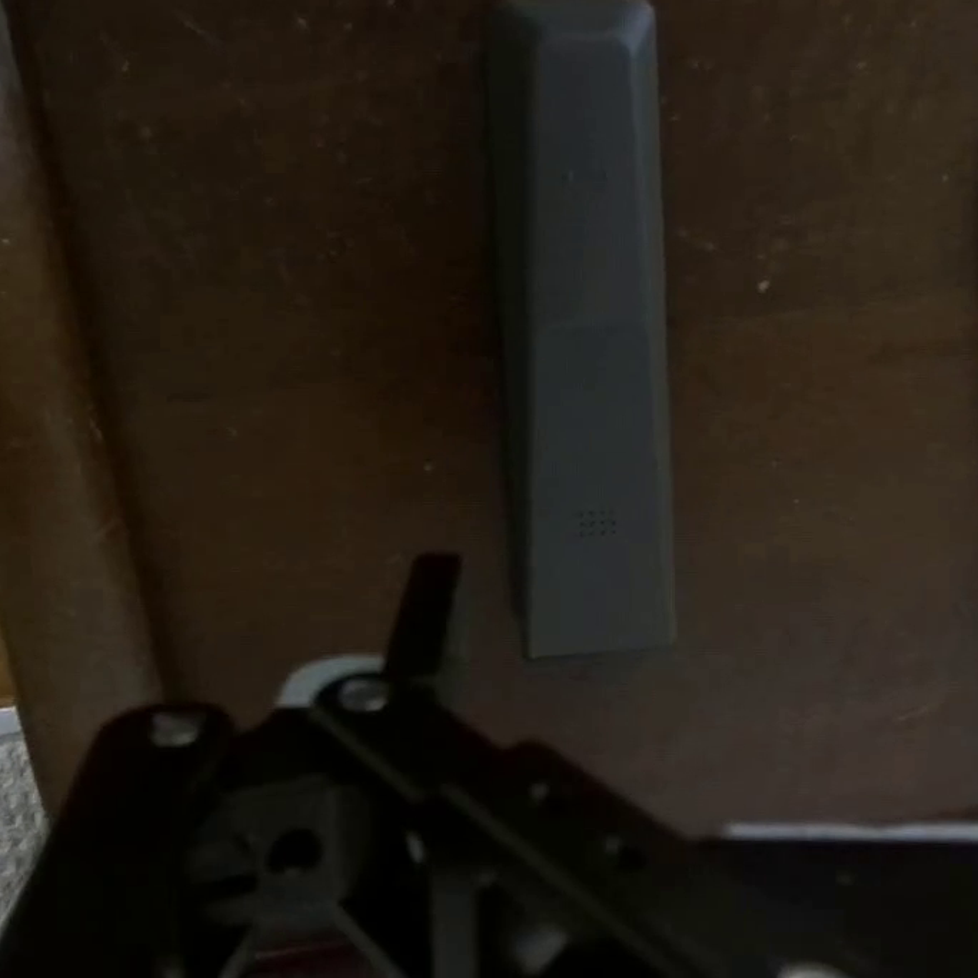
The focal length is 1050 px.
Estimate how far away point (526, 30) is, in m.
0.27
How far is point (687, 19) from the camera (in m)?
0.29
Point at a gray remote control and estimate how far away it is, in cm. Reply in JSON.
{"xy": [596, 362], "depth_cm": 28.3}
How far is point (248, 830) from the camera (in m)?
0.11
